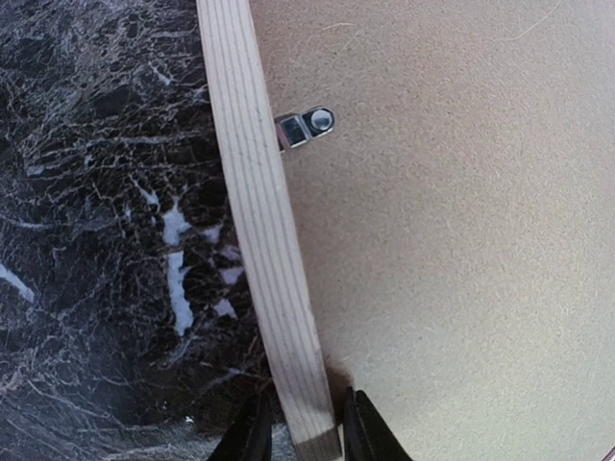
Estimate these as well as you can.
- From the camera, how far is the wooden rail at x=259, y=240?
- 0.091 meters
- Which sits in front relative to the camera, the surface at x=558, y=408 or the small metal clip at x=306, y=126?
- the small metal clip at x=306, y=126
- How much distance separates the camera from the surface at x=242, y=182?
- 0.090 meters
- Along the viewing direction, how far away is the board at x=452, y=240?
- 0.103 meters
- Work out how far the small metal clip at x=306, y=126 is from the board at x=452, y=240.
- 0.061 meters
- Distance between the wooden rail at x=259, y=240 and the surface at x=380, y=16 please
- 0.087 meters
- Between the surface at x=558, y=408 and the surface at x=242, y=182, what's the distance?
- 0.194 meters
